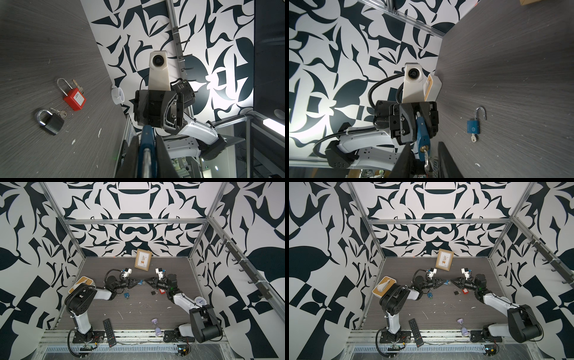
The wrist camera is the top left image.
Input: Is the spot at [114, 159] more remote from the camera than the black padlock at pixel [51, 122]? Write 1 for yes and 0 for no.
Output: 1
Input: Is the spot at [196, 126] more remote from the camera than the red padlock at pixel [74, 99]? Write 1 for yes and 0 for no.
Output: 1
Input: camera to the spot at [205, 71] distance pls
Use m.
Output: 0.665 m
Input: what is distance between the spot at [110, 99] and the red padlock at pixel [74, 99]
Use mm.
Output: 254 mm
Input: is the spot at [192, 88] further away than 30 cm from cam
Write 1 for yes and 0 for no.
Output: 1
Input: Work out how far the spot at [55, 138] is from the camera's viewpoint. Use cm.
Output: 20.6 cm
